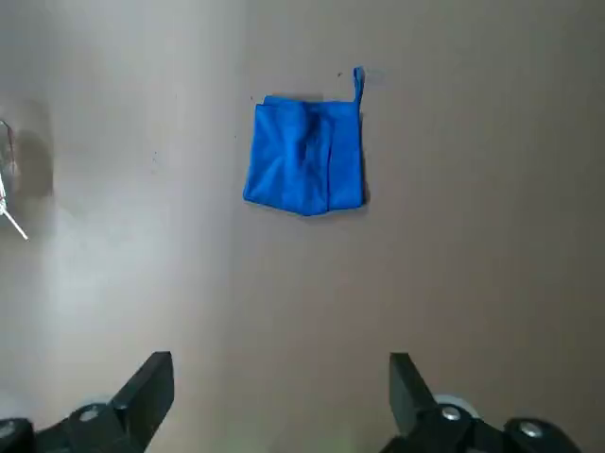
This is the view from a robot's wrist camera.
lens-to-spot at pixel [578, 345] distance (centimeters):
56
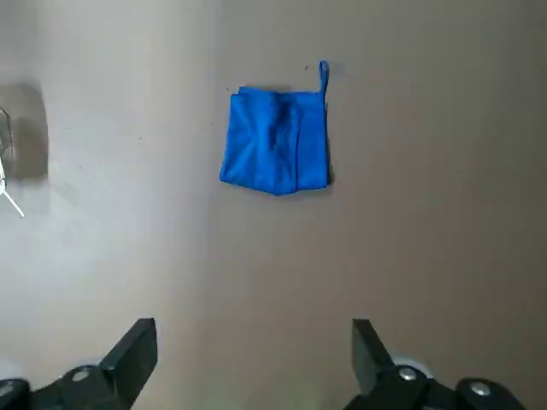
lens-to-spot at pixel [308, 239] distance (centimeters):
54
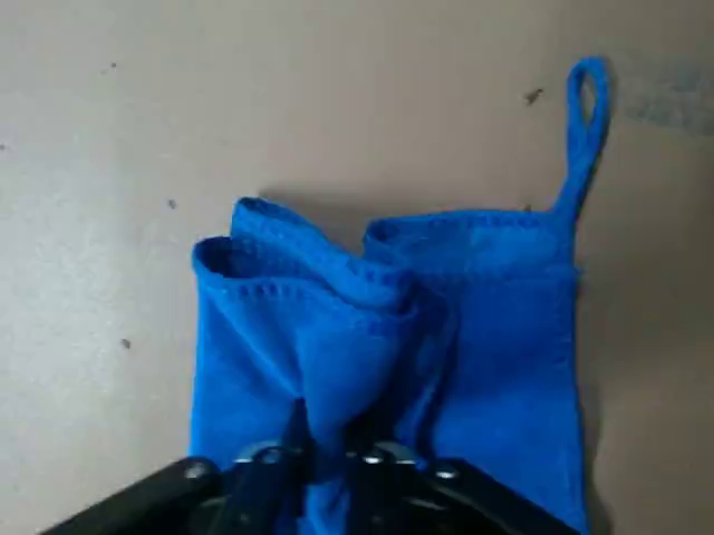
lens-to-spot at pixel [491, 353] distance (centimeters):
14
